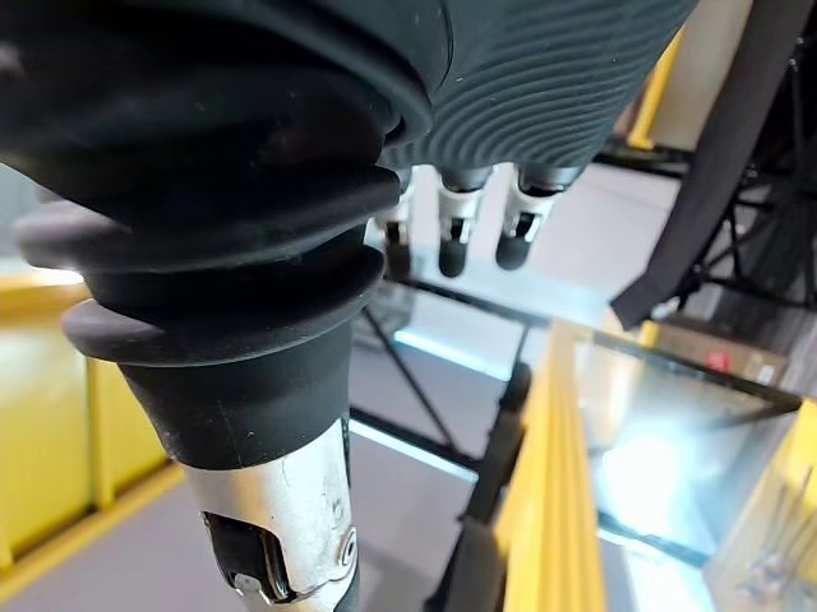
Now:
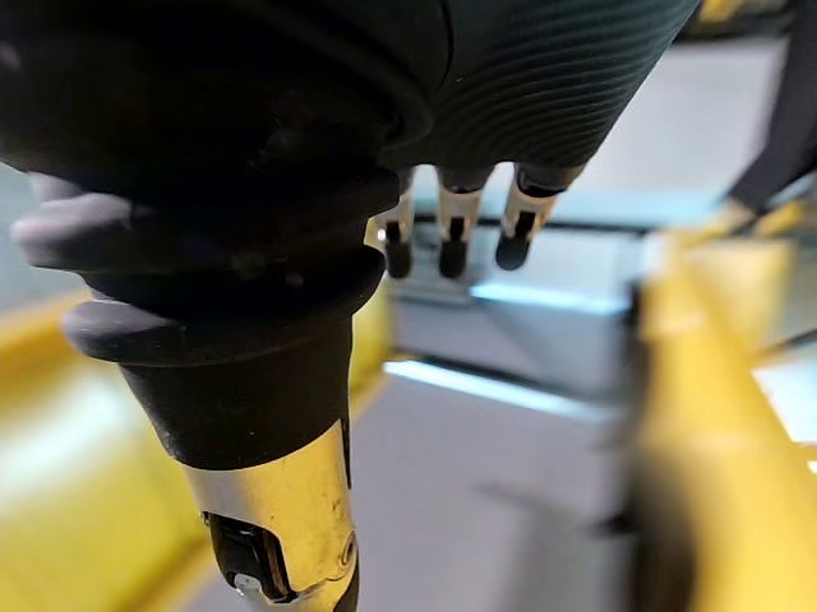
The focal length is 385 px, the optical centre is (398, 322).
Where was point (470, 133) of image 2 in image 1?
on the gripper
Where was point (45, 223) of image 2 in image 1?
on the gripper
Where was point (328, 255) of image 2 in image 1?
on the gripper
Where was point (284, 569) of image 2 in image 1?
on the gripper
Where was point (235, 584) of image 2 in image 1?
on the gripper
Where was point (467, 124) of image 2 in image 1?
on the gripper
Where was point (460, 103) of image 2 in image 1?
on the gripper
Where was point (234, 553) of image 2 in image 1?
on the gripper
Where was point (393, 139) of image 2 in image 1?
on the gripper
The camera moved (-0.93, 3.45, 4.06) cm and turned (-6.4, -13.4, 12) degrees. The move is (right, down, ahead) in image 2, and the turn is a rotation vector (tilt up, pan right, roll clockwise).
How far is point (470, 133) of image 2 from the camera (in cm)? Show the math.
Same point in image 1: it moves with the camera, so can't triangulate
Estimated depth ≈ 8.1 cm
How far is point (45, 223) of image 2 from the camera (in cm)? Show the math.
Same point in image 1: it moves with the camera, so can't triangulate
Estimated depth ≈ 4.8 cm
